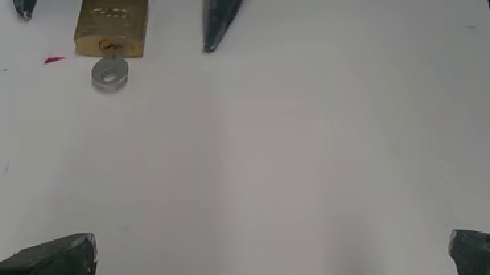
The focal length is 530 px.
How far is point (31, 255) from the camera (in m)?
0.08
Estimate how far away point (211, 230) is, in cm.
15.2
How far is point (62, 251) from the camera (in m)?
0.09
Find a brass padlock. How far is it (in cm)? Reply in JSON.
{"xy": [112, 15], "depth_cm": 17.9}
